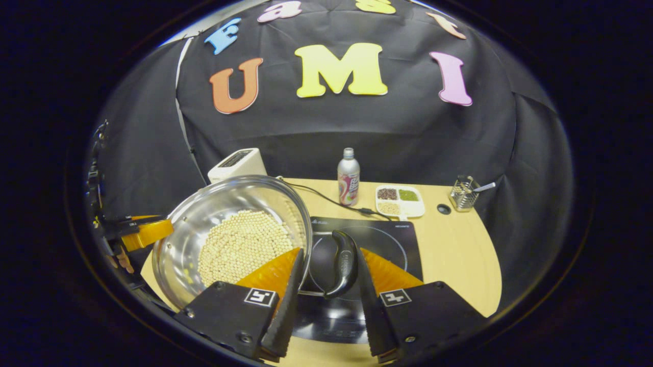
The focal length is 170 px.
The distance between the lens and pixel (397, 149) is 644 millimetres.
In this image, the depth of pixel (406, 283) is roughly 74 millimetres.
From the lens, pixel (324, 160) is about 745 millimetres away.
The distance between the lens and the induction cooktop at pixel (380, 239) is 340 millimetres.
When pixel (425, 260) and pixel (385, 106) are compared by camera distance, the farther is pixel (385, 106).
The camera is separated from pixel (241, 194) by 238 millimetres.
